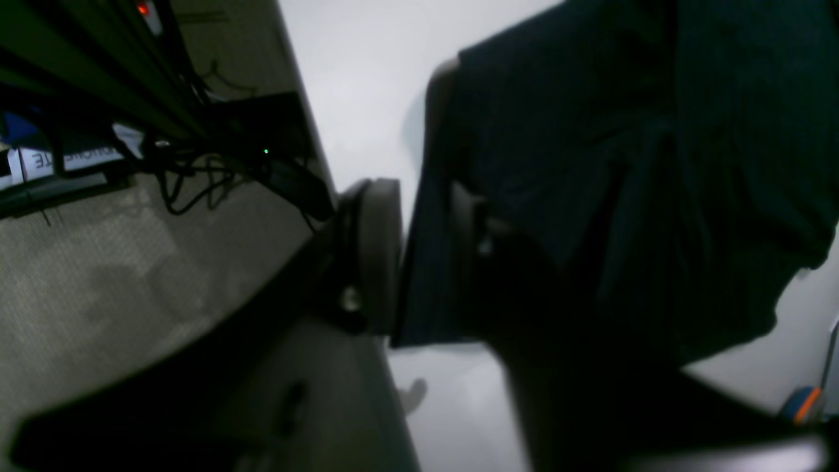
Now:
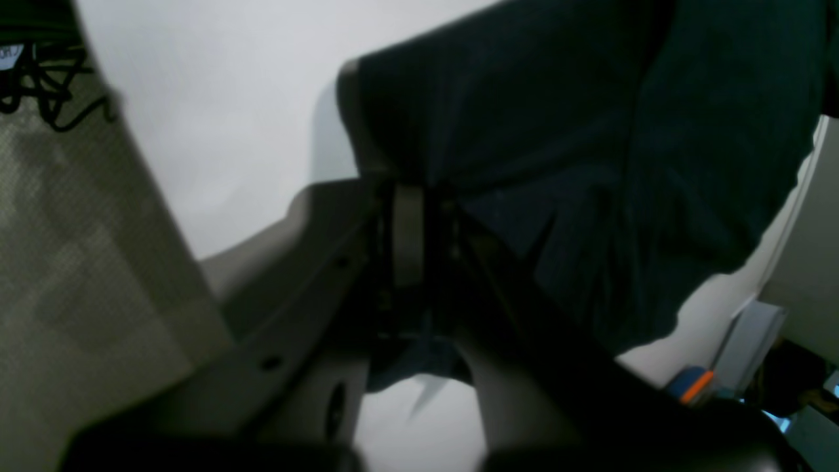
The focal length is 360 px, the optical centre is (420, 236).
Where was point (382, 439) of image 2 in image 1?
[468, 385]
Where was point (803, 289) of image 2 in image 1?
out of view
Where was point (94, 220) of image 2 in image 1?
[190, 294]
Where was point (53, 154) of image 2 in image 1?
[162, 239]
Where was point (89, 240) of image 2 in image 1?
[184, 312]
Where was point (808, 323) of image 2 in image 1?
out of view
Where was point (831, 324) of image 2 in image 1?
out of view
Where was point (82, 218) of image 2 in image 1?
[180, 293]
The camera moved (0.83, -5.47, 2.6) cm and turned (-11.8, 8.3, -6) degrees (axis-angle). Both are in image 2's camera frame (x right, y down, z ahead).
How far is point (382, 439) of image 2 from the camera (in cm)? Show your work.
In image 1: (468, 385)
Lens distortion: small
With the camera's turn undone = (468, 385) rotated by (11.8, -8.3, 6) degrees = (403, 305)
Parallax in y = 305 - 439 = -134 px
Pixels from centre = 305 - 236 = 69 px
Depth = (focal length × move down - pixels from centre × move ahead) / parallax = (360 × (-5.47) - 69 × 2.6) / (-134) = (-1969.2 - 179.4) / (-134) = -2148.6 / (-134) = 16.0 cm
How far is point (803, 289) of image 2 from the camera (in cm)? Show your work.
In image 1: out of view, so can't triangulate
Depth by eye ≈ 57.7 cm
